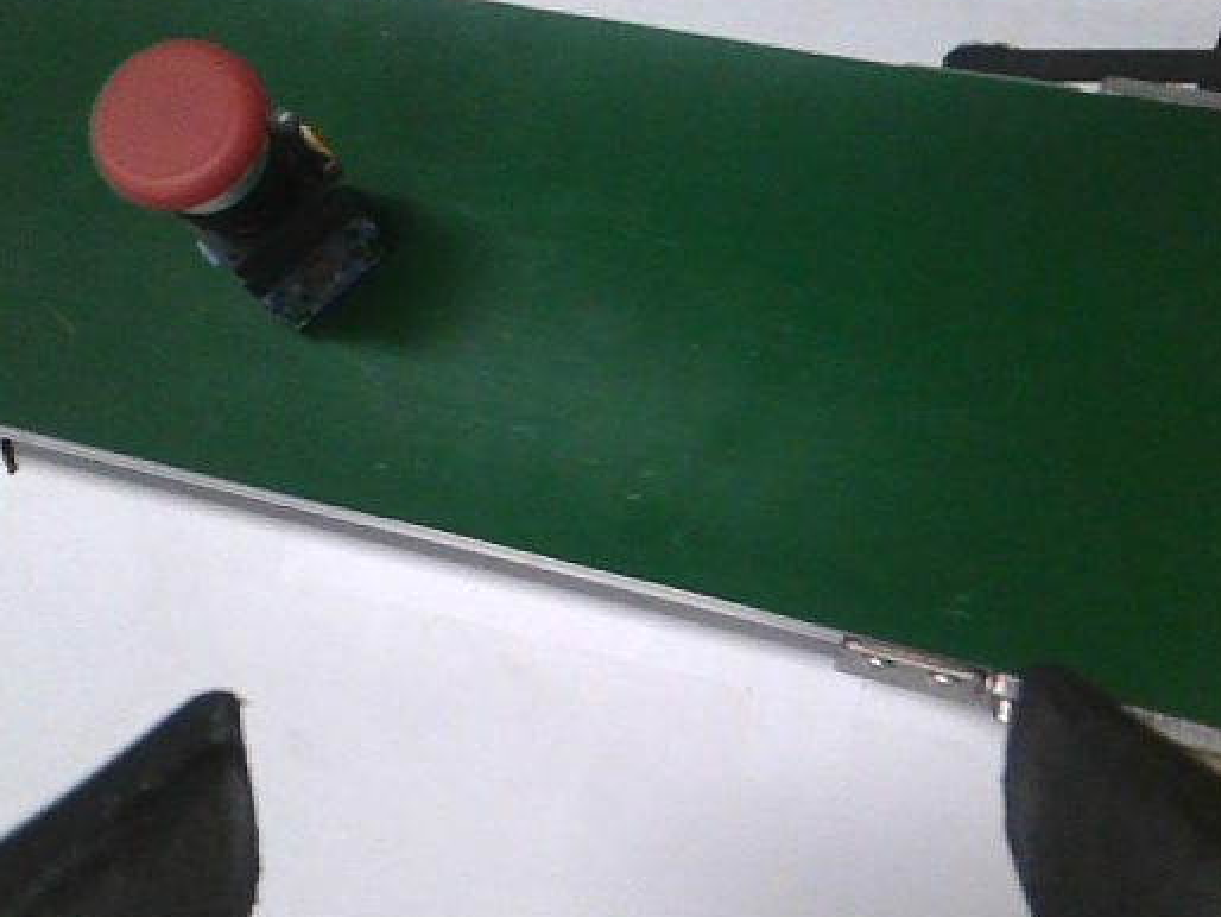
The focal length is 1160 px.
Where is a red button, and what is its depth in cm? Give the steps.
Location: (181, 110)
Endpoints: (91, 125), (264, 125)
Size in the image = 264 - 91 = 173 px
True size ≈ 3.6 cm
Distance = focal length · true size / size in the image = 1160 · 3.6 / 173 = 24.1 cm
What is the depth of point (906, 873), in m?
0.323
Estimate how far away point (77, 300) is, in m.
0.322
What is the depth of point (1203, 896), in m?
0.080
